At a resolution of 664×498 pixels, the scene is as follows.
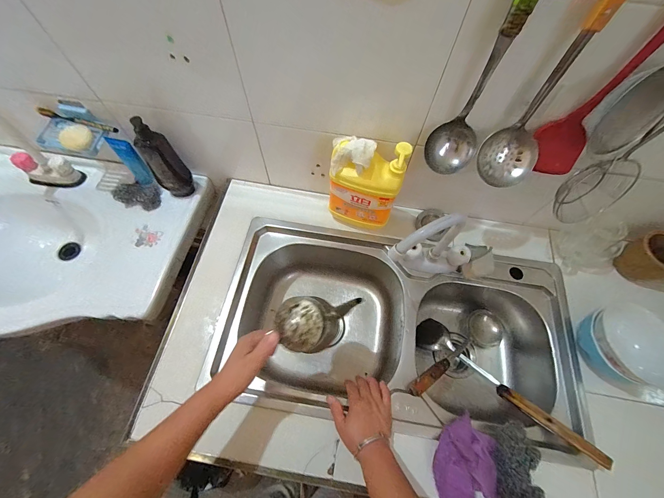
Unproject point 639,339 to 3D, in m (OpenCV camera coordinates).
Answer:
(0.576, 0.170, 0.533)

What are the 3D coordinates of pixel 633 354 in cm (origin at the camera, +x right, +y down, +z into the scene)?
(56.8, 19.8, 53.5)

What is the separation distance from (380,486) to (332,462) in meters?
0.12

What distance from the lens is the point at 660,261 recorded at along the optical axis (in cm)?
60.2

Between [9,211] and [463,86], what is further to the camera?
[9,211]

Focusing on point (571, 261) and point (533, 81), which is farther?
point (571, 261)

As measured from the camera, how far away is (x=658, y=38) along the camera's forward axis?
0.34 metres

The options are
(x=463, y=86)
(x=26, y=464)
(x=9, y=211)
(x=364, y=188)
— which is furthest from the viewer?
(x=26, y=464)

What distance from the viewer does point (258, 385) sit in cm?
58.0

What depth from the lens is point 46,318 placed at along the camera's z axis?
0.62 metres

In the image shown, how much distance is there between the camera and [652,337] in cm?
51.9

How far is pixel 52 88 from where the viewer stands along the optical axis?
788 millimetres

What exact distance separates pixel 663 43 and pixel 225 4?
557 millimetres

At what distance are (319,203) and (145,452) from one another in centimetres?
57.3

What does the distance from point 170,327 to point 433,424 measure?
554 mm

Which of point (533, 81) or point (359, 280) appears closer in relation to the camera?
point (533, 81)

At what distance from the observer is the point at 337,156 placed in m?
0.53

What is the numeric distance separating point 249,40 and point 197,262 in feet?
1.49

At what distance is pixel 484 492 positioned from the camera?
474 mm

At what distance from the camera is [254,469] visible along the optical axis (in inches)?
19.33

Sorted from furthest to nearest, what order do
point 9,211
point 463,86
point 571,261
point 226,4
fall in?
1. point 9,211
2. point 571,261
3. point 463,86
4. point 226,4

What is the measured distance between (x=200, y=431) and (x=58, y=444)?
1415 millimetres

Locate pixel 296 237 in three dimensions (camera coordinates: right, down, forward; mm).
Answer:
(-90, -29, 717)
